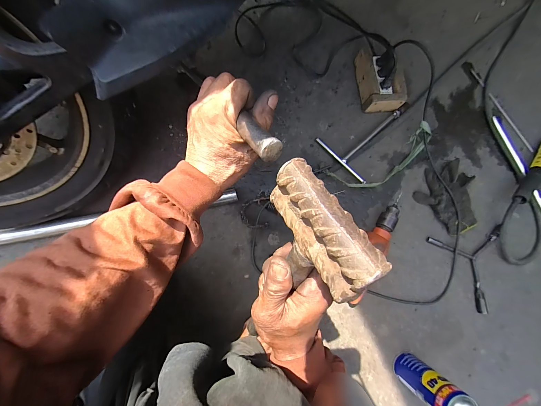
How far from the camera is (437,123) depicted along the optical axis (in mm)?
634

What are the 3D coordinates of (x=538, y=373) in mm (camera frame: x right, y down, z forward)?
(632, 401, 570)

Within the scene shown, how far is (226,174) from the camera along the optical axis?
0.239m

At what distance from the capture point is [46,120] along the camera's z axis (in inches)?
21.49

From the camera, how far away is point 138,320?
24.1 centimetres

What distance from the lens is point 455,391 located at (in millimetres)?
421

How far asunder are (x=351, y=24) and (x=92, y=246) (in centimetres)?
75.0

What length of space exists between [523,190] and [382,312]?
0.459 m

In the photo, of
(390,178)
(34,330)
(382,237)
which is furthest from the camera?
(390,178)

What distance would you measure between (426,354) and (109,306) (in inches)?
26.66

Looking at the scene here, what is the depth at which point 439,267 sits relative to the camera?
1.949 ft

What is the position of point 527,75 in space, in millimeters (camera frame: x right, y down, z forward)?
(696, -344, 654)

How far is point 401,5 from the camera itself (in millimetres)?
669

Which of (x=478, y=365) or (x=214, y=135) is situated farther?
(x=478, y=365)

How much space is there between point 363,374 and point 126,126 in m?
0.712

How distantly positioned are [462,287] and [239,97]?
678 mm

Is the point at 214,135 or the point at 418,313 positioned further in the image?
the point at 418,313

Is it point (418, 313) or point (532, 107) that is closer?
point (418, 313)

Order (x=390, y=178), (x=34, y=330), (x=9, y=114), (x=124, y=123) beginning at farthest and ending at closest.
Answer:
(x=390, y=178) → (x=124, y=123) → (x=9, y=114) → (x=34, y=330)

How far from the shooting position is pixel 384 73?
0.581m

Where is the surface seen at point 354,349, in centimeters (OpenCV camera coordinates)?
(19.2, 33.3, 55.1)

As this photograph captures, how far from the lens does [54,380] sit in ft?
0.568

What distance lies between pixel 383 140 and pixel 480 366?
1.923 ft
